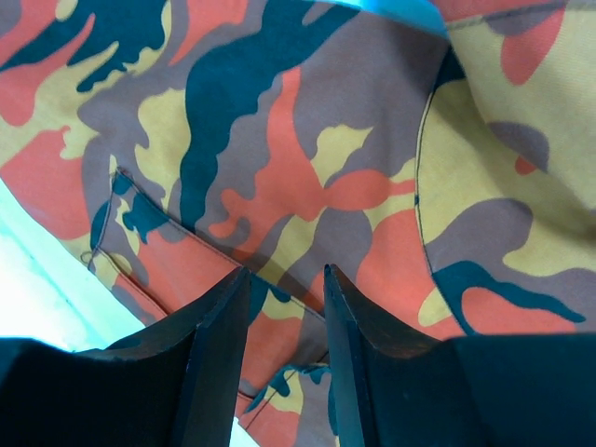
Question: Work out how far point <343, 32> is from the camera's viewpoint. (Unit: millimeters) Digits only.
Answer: 178

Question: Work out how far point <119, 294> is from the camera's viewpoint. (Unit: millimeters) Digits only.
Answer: 260

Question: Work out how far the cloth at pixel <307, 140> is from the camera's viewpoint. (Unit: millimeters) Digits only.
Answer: 197

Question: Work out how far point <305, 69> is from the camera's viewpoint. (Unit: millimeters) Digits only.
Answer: 187

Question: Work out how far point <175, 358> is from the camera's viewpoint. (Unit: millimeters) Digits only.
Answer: 64

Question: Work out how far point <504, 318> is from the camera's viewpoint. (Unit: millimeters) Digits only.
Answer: 181

